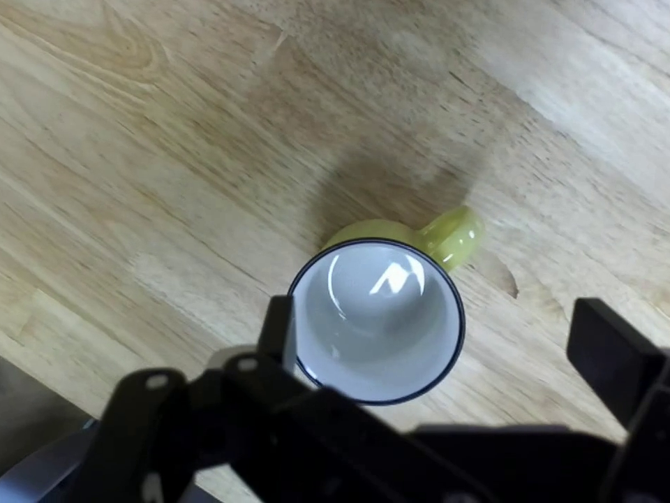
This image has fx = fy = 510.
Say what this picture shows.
The picture shows a yellow-green mug with a white interior on a wooden surface, with a black gripper around it.
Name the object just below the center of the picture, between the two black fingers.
It is a mug.
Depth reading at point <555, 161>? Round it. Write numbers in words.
Thirty-two centimetres.
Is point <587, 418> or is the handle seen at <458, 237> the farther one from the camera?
Point <587, 418>.
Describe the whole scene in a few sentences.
An empty mug with a white interior, a dark rim and a yellow-green outside sits on a light wooden surface, seen from above. Black gripper parts reach in from the bottom and right of the view, with one finger close to the mug's left side. Light reflects off the inside of the mug and its handle.
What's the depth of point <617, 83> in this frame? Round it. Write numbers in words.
Thirty-one centimetres.
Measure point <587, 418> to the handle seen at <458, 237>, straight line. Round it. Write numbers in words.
Nineteen centimetres.
